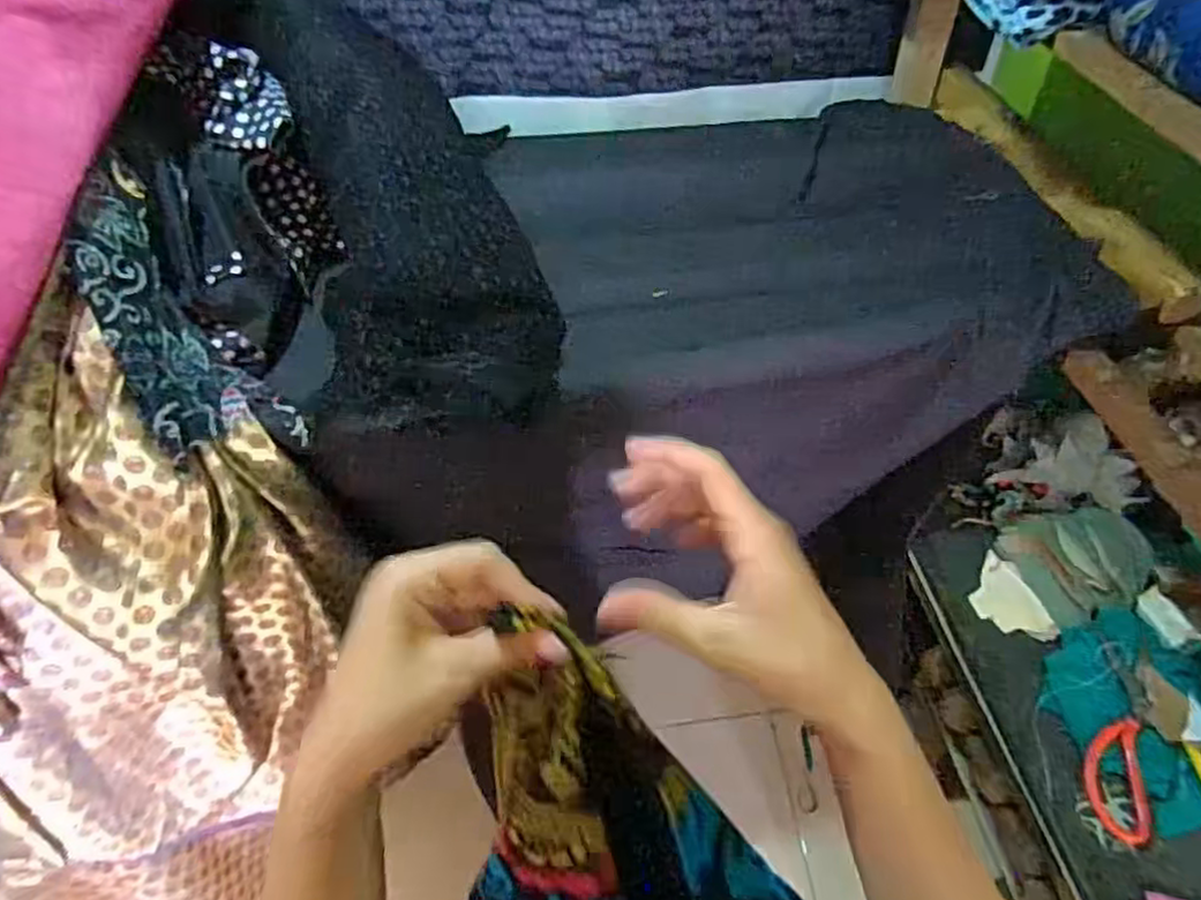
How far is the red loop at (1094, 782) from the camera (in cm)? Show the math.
Edges: (1118, 719), (1134, 851)
Real size ~ 12.4 cm
Size in pixels = sqrt((1134 - 1118)**2 + (851 - 719)**2) = 133 px
Focal length ~ 740 px
Distance from the camera = focal length * real size / size in pixels = 740 * 12.4 / 133 = 69.0 cm
